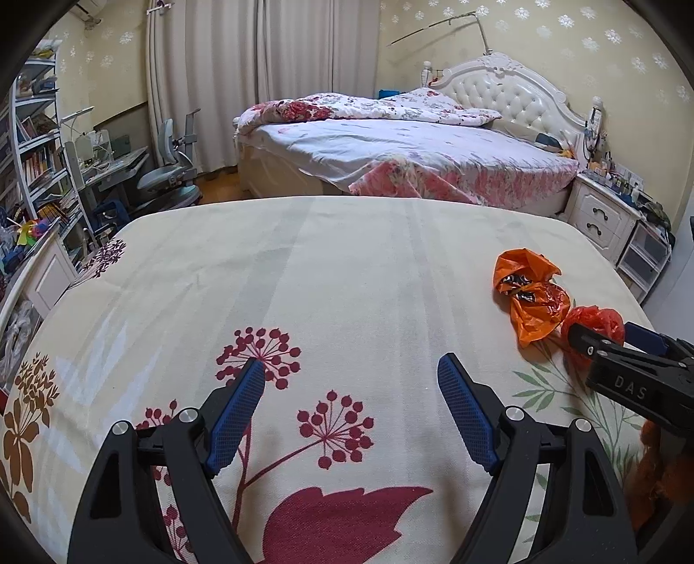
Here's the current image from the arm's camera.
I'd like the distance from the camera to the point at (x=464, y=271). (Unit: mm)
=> 228 millimeters.
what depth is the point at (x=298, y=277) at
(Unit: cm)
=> 22 centimeters.
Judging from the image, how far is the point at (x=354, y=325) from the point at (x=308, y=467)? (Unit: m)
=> 0.10 meters.
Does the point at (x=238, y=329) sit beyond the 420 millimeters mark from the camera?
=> No.
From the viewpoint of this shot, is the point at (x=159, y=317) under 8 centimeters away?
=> No.
